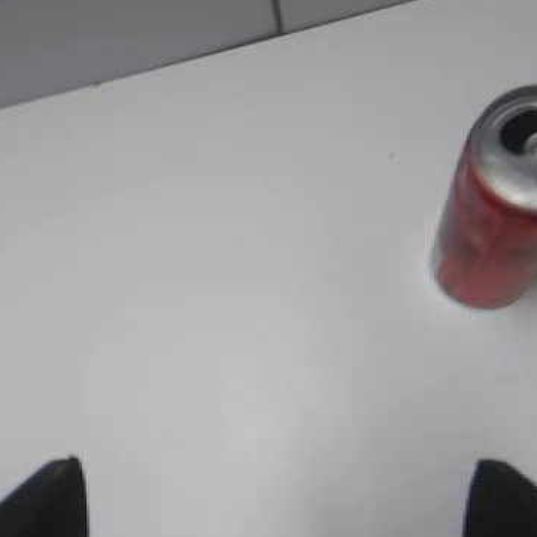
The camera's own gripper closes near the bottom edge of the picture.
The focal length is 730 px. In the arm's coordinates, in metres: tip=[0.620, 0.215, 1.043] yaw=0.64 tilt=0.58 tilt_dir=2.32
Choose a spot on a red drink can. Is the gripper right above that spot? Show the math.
Red drink can: pixel (521, 194)
Going straight down, the gripper lands at: (303, 497)
Error right in the picture: about 0.082 m
Error up in the picture: about 0.110 m
Picture right, in the arm's axes = (cos(yaw), sin(yaw)) = (cos(0.64), sin(0.64)) = (0.802, 0.597)
Picture up, in the arm's axes = (-sin(yaw), cos(yaw)) = (-0.597, 0.802)
Move = error right * picture right + error up * picture up = 0.082 * (0.802, 0.597) + 0.110 * (-0.597, 0.802) = (0.000, 0.137) m
Goal = tip + move = (0.620, 0.215) + (0.000, 0.137) = (0.620, 0.352) m
Length of the move = sqrt(0.000^2 + 0.137^2) = 0.137 m
Lined up (within 0.02 m)? 0.137 >= 0.02, so no
